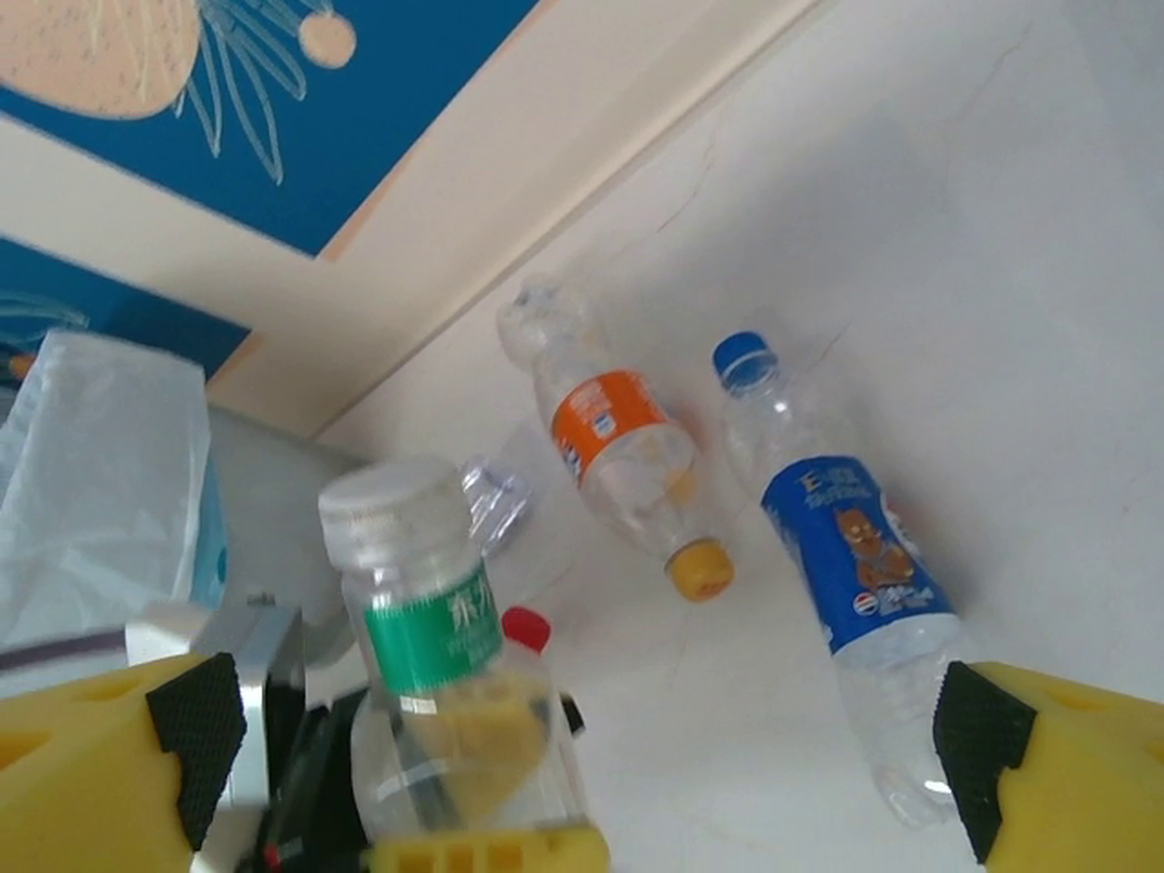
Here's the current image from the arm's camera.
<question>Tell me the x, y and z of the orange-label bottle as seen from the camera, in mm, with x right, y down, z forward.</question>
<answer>(19, -18, 397)</answer>
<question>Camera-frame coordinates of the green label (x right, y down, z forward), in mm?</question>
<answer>(-40, 55, 192)</answer>
